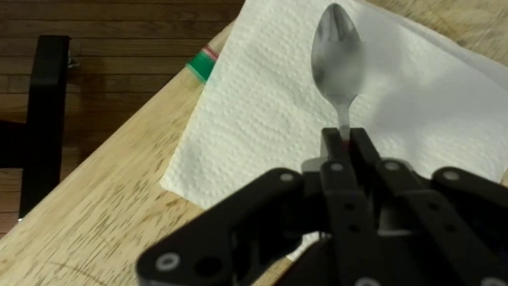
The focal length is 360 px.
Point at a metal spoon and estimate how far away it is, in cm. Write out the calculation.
Position in the image: (338, 65)
Opposite edges: (312, 72), (364, 72)
Span in pixels = 364 - 312 = 52 px
True span ~ 2.5 cm
Distance = focal length * true span / span in pixels = 360 * 2.5 / 52 = 17.3 cm
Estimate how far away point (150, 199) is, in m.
0.188
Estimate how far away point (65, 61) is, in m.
0.952
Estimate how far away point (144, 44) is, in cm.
106.0
